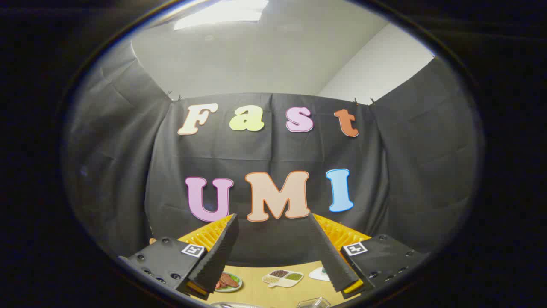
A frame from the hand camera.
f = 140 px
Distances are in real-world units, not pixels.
Operator: What is the distance between point (190, 203) and point (179, 84), measured point to point?
Robot: My estimate is 106.4 inches.
Operator: Need to know if point (332, 117) is further from the camera than point (179, 84). Write 1 for yes and 0 for no.
Robot: 0
Operator: Figure out whether point (213, 120) or point (190, 203) is nearer the camera.
Robot: Point (190, 203) is nearer.
Operator: Find the depth of point (215, 176).
Robot: Estimated at 29.1 inches.
Operator: Find the distance between point (263, 148) and the camera.
Robot: Roughly 31.7 inches.
